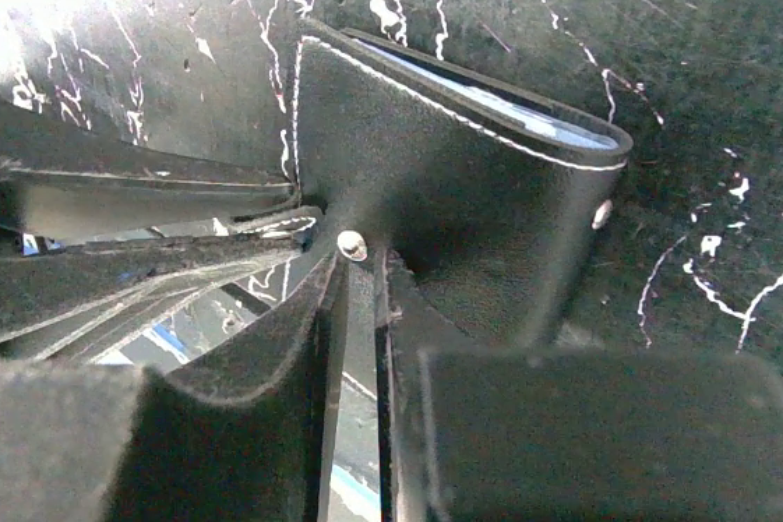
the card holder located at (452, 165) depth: 12.3 centimetres
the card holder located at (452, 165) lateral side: right
